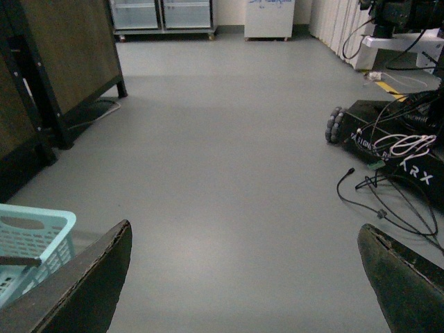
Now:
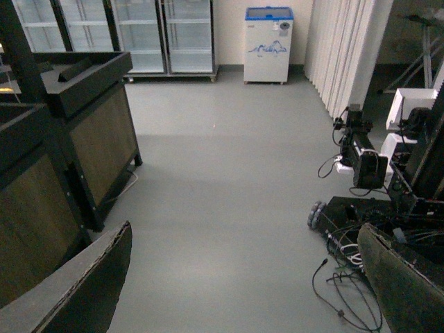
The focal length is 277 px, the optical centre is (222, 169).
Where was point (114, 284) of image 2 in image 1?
on the gripper
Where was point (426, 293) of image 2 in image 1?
on the gripper
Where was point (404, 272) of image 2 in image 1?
on the gripper
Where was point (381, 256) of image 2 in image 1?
on the gripper
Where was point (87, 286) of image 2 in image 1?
on the gripper
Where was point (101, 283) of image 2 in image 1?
on the gripper
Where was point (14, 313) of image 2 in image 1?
on the gripper
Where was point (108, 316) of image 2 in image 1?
on the gripper
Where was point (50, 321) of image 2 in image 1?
on the gripper
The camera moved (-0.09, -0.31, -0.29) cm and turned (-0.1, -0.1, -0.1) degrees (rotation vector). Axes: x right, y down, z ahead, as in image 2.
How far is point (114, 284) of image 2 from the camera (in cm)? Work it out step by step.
Match in image 1: it moves with the camera, so can't triangulate
Estimated depth: about 8.7 cm
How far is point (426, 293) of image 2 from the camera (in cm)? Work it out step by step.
Match in image 1: it moves with the camera, so can't triangulate
Estimated depth: about 7.1 cm
